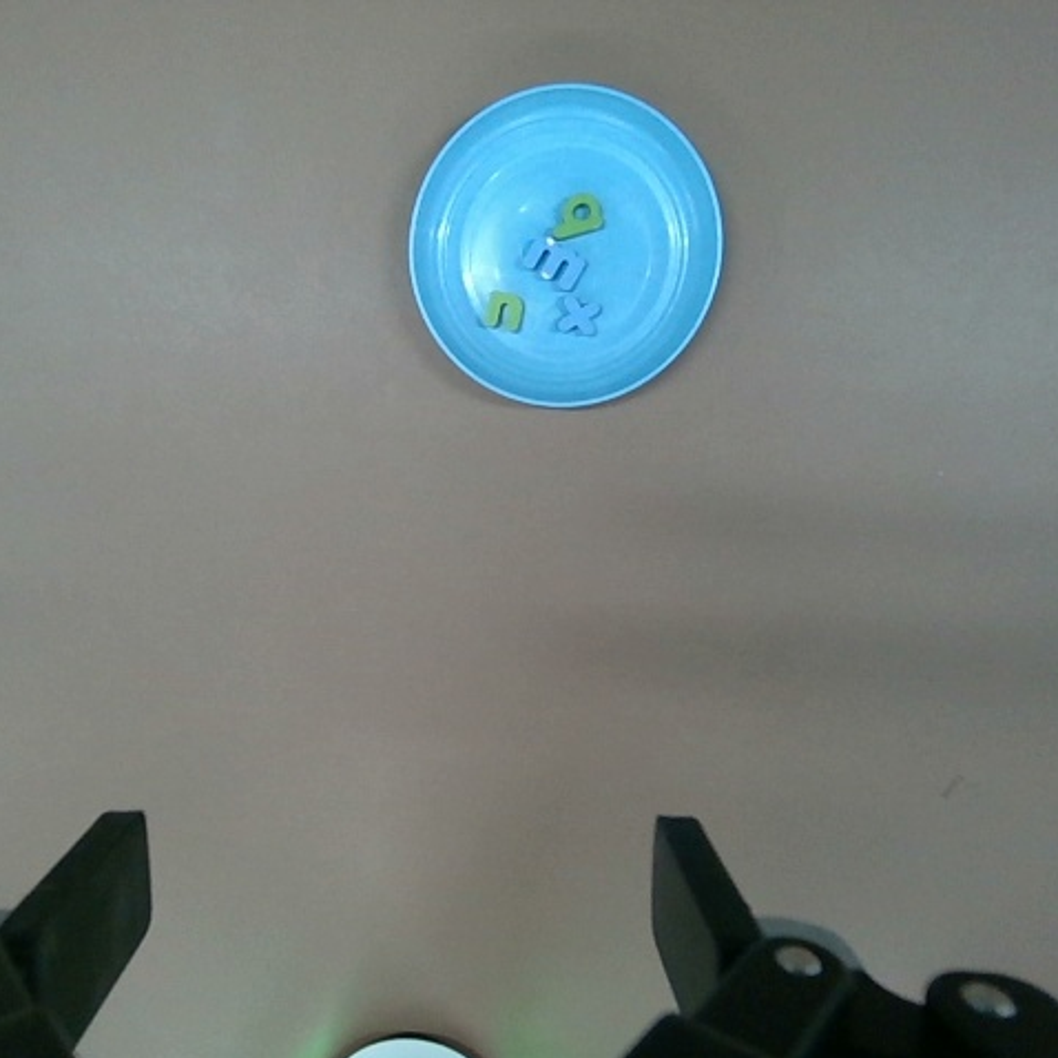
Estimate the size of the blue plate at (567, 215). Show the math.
Physical size: about 19.9 cm
Opposite edges: (566, 85), (566, 406)
Apparent size = 406 - 85 = 321 px
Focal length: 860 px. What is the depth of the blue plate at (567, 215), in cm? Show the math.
Distance from the camera = focal length * physical size / apparent size = 860 * 19.9 / 321 = 53.3 cm
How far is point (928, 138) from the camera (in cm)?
54.6
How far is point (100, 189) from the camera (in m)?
0.577
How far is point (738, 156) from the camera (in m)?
0.554
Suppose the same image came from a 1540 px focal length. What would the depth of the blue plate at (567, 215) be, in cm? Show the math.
Distance from the camera = focal length * physical size / apparent size = 1540 * 19.9 / 321 = 95.5 cm
